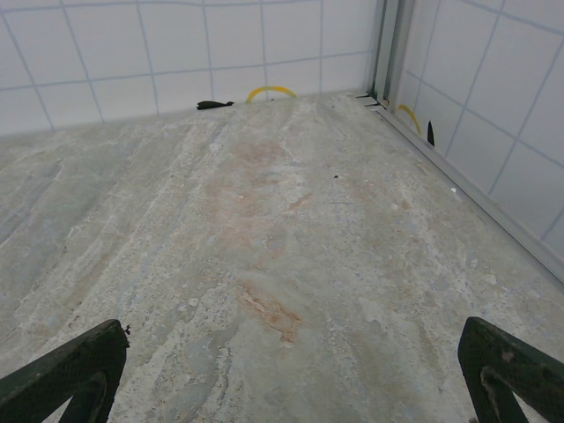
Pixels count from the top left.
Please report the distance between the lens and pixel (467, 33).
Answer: 0.357 meters.
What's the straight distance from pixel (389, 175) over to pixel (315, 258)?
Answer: About 0.125 meters apart.
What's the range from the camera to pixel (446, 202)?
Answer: I'd say 0.288 meters.
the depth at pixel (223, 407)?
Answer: It's roughly 0.171 meters from the lens.
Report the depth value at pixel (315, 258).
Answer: Roughly 0.243 meters from the viewpoint.
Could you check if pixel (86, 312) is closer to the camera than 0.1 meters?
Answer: no
